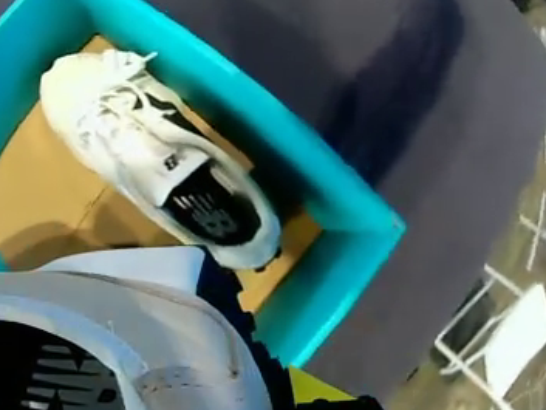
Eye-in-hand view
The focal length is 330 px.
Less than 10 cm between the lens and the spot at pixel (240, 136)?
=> no
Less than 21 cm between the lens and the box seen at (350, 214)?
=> no
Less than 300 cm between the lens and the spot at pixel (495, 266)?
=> yes
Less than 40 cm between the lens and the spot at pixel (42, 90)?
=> yes
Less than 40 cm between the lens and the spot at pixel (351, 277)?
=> yes
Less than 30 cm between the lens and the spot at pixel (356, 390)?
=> no
